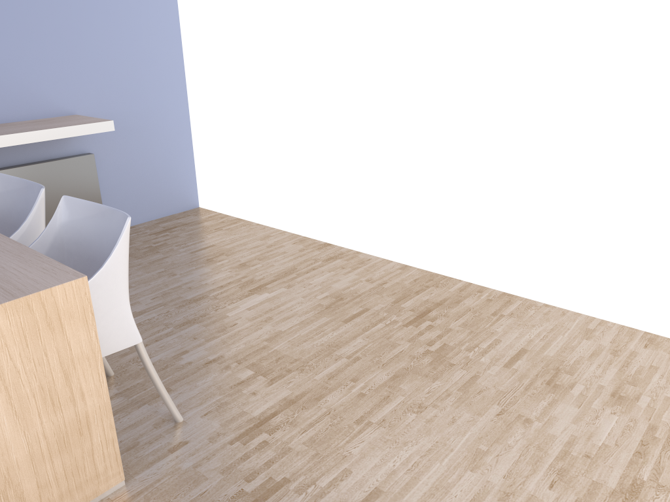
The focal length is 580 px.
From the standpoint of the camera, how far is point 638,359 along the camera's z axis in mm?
2456

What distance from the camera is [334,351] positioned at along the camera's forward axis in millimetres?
2559

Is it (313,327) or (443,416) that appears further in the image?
(313,327)

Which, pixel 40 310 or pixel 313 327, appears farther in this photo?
pixel 313 327

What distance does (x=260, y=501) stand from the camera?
1756mm

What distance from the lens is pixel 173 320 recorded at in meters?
2.87

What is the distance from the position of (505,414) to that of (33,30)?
3.39m

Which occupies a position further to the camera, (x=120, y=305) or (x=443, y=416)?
(x=443, y=416)

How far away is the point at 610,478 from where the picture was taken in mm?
1816

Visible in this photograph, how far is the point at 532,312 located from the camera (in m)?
2.88

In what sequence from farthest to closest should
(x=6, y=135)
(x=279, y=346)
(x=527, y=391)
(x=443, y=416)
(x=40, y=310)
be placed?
(x=6, y=135) → (x=279, y=346) → (x=527, y=391) → (x=443, y=416) → (x=40, y=310)

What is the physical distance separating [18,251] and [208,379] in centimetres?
92

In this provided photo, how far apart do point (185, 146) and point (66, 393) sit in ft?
10.3

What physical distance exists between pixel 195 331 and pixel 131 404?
1.93ft

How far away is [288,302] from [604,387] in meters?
1.53

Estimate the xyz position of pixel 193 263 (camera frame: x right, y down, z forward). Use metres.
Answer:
(-0.87, 0.07, 3.58)

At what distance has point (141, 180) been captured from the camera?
4.26 metres

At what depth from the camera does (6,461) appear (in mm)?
1515

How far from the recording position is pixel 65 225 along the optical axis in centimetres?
209

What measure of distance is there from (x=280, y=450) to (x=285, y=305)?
1.10 meters

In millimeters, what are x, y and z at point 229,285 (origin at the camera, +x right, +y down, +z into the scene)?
(-587, 196, 3244)

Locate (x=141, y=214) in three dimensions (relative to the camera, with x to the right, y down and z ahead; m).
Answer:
(-1.44, -0.28, 4.32)

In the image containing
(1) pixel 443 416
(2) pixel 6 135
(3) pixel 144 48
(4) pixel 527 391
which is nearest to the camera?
(1) pixel 443 416
